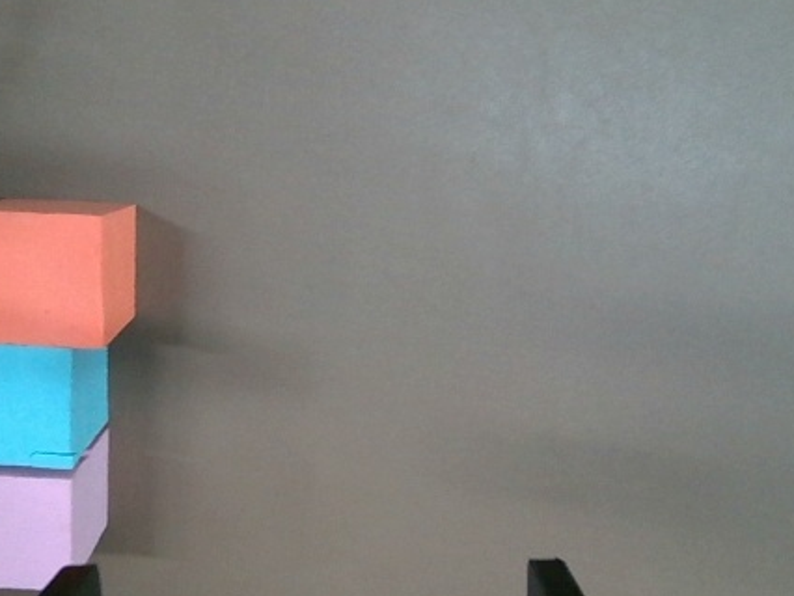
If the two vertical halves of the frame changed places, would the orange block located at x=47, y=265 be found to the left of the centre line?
No
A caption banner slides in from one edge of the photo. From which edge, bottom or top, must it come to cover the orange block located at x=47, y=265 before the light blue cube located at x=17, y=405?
Top
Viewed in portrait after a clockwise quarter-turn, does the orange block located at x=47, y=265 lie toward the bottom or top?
Top
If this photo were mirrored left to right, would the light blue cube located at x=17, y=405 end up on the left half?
No
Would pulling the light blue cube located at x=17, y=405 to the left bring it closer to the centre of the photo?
No
